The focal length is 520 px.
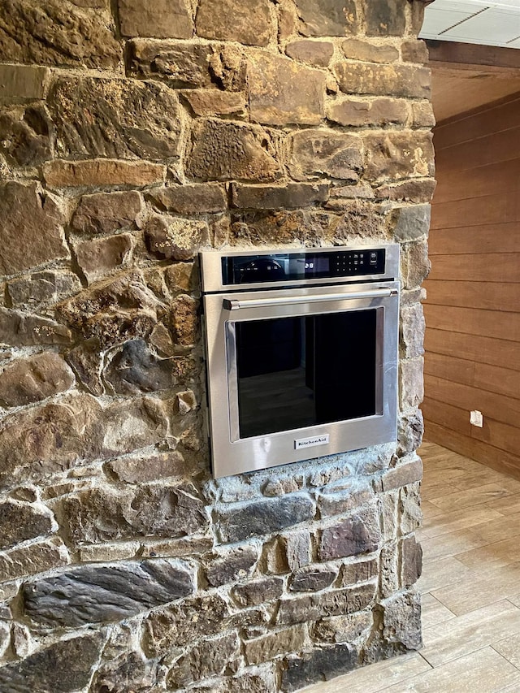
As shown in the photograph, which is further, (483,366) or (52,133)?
(483,366)

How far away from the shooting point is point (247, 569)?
1.75 metres

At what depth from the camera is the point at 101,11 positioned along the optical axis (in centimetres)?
139

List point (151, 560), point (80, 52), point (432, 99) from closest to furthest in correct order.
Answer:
point (80, 52)
point (151, 560)
point (432, 99)

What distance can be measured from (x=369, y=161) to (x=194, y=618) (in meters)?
1.62

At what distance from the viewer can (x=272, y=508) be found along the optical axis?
5.77 feet

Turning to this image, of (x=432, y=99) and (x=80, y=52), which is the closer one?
(x=80, y=52)

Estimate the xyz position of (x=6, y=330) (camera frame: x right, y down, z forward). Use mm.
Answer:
(-693, -45, 1425)

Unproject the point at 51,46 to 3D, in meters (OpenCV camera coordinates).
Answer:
(-0.55, -0.79, 1.36)

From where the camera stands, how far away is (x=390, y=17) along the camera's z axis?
66.6 inches

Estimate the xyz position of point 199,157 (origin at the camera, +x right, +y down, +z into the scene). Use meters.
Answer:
(-0.18, -0.56, 1.53)

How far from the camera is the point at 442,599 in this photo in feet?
7.50

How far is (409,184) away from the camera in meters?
1.80

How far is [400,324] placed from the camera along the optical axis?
187 centimetres

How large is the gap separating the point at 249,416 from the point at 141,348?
407 millimetres

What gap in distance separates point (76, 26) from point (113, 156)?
0.33 m

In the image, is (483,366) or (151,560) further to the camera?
(483,366)

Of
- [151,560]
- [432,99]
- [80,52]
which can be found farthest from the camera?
[432,99]

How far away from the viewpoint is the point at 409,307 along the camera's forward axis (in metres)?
1.88

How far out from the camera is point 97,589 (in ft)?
5.19

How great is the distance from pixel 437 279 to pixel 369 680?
2730 millimetres

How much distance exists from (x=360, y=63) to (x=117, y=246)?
98 cm

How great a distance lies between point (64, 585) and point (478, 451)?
2932mm
